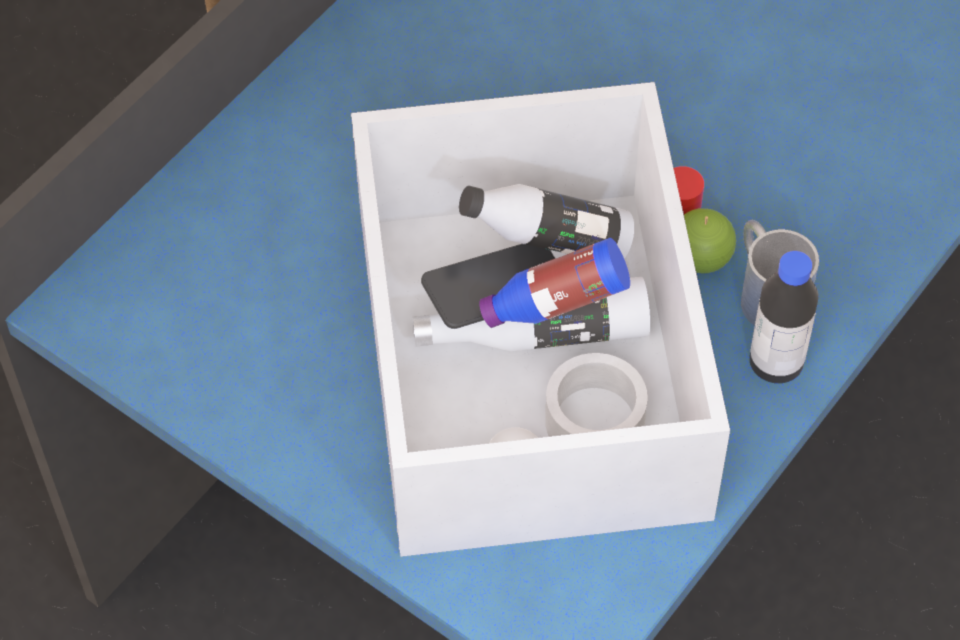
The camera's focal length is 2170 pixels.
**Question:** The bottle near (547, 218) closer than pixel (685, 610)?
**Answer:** Yes

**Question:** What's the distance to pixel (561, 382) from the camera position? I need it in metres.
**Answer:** 2.10

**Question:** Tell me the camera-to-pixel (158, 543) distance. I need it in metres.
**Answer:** 2.79

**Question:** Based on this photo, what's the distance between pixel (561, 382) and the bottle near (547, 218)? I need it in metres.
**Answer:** 0.16

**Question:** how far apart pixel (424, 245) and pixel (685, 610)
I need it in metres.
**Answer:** 0.73

